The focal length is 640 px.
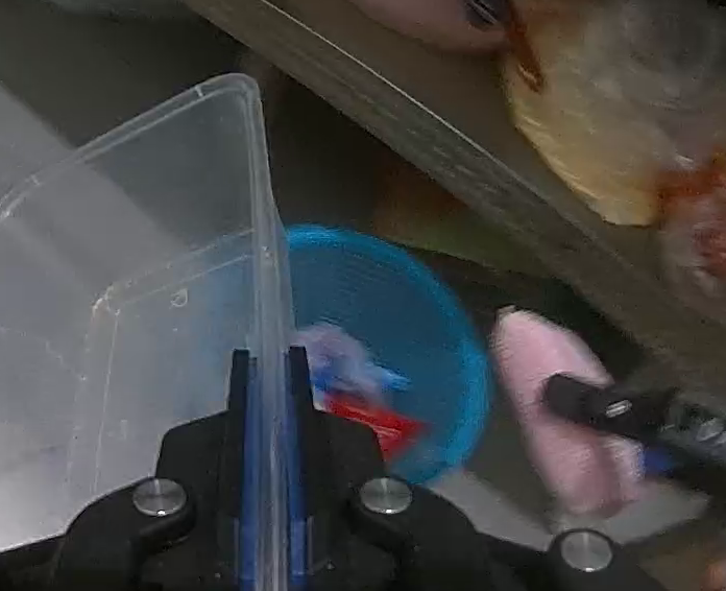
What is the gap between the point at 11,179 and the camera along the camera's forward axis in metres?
0.728

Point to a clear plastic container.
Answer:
[140,265]

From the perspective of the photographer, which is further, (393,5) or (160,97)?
(160,97)

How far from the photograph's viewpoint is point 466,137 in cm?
49.9

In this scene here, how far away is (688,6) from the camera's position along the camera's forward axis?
0.463 m

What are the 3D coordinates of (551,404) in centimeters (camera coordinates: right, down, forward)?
(7.6, 4.4, 24.7)

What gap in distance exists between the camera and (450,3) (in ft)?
1.552

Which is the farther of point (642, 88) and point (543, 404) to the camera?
point (642, 88)

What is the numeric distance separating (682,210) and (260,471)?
45.4 centimetres

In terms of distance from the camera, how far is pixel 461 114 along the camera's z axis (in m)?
0.511

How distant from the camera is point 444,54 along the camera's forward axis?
0.543 metres

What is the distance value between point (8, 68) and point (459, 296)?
2.436ft

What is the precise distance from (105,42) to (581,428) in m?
0.936

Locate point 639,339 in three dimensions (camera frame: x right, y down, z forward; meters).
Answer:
(0.246, 0.044, 0.531)

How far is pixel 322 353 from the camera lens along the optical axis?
2.105 ft

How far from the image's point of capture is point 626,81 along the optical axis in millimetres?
446

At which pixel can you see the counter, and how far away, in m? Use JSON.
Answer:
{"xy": [360, 38], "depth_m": 0.517}

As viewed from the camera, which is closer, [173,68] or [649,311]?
[649,311]

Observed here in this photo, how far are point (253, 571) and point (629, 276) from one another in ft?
1.586
